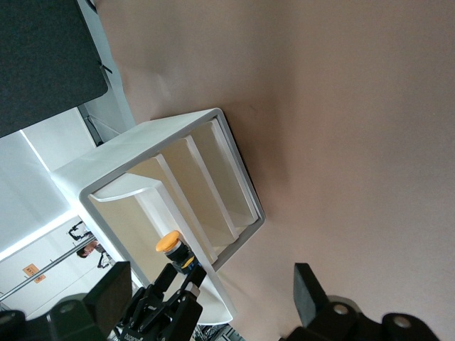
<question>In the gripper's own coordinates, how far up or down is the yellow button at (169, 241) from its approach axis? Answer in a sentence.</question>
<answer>The up/down move of the end effector in its own frame that lines it up with the yellow button at (169, 241) is 4.9 cm down.</answer>
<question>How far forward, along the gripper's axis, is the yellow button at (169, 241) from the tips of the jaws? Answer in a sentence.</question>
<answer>The yellow button at (169, 241) lies ahead of the gripper tips, along the gripper axis, by 20.9 cm.</answer>
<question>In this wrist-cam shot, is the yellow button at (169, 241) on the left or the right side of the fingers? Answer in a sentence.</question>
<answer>In the photo, the yellow button at (169, 241) is found to the left of the gripper.</answer>
